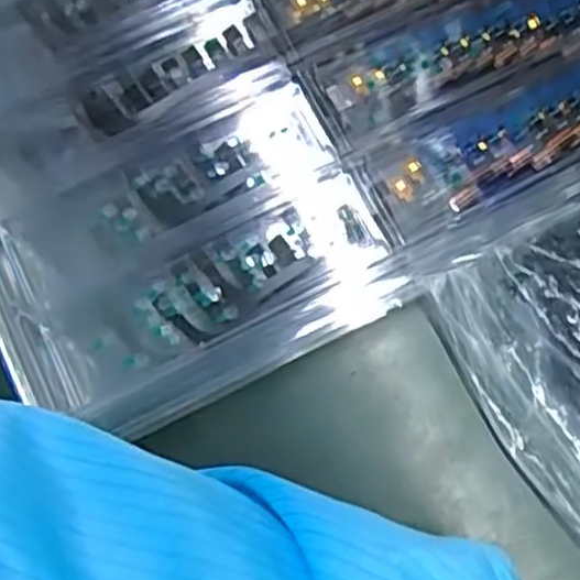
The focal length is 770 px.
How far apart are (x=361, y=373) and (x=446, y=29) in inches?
5.37

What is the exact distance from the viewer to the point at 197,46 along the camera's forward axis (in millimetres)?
305

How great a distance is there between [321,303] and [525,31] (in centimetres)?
13.4

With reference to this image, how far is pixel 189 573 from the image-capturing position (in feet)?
0.701

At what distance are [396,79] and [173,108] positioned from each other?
0.084m

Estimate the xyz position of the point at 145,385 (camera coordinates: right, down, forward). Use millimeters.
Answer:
(-49, 35, 283)

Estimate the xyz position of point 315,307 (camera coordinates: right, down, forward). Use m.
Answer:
(0.010, 0.007, 0.276)

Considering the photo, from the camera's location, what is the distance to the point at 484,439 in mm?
263

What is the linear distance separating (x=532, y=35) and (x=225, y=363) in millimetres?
173

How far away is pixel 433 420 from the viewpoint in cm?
27.0

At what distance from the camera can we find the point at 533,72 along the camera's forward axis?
0.287m

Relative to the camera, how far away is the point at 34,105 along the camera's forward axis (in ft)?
1.051

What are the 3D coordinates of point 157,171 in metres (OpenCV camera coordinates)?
(-0.046, -0.043, 0.293)

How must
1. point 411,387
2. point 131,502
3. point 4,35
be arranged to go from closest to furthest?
point 131,502 < point 411,387 < point 4,35

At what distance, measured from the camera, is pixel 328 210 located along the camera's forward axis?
27.7 cm

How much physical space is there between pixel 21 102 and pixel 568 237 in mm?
217

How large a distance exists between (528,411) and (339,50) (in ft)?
0.494

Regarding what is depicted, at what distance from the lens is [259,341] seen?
0.918ft

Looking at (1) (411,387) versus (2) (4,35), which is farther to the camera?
(2) (4,35)

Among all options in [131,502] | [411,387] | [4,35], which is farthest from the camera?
[4,35]

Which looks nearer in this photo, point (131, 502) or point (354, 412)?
point (131, 502)

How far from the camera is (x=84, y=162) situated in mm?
306

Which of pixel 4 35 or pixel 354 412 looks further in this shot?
pixel 4 35
